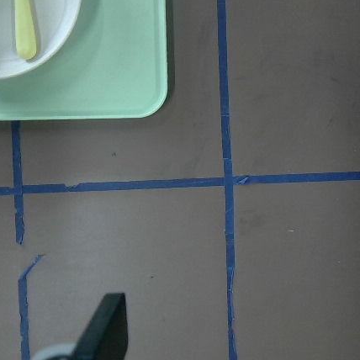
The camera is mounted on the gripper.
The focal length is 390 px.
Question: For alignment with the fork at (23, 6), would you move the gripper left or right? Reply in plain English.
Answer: Pretty sure it's left.

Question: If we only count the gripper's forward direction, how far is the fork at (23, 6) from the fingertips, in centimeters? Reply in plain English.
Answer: Close to 29.6 cm.

